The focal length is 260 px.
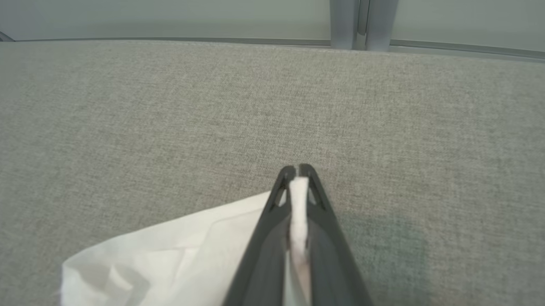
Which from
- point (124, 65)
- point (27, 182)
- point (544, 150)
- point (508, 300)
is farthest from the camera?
point (124, 65)

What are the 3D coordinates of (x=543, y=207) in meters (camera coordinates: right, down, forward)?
(0.127, 0.026, 0.109)

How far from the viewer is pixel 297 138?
0.147 metres

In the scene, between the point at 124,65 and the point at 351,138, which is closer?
the point at 351,138

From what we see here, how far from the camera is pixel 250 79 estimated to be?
174 millimetres

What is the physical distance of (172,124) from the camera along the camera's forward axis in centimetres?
16.6

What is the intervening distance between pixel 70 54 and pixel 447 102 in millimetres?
294

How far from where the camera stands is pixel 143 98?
181 millimetres

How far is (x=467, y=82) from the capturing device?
5.61 inches

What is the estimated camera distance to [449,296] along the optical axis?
10.2 centimetres

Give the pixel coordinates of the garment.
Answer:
(162, 262)

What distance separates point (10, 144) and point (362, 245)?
0.238 m

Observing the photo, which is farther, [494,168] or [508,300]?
[494,168]

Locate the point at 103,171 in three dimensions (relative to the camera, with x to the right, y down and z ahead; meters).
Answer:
(-0.100, 0.011, 0.157)

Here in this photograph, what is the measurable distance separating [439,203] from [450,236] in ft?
0.051

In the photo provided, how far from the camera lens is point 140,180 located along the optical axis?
150 mm

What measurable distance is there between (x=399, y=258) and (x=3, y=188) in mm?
235

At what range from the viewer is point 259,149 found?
14.8 centimetres

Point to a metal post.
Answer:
[360, 7]
